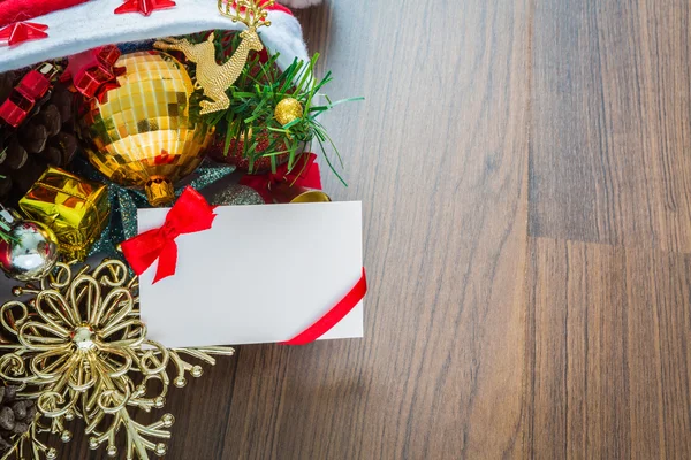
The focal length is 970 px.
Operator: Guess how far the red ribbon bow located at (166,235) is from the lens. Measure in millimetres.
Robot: The red ribbon bow located at (166,235) sits about 401 millimetres away.
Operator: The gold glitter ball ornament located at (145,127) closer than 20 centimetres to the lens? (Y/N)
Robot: N
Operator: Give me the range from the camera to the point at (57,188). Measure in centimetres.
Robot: Somewhere near 39.4 centimetres.
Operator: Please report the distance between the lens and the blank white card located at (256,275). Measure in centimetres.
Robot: Depth: 41.7 centimetres.
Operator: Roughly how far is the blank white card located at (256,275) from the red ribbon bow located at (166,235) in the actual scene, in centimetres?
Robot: Around 4.3 centimetres.
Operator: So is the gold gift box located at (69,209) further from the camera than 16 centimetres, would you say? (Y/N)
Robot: Y
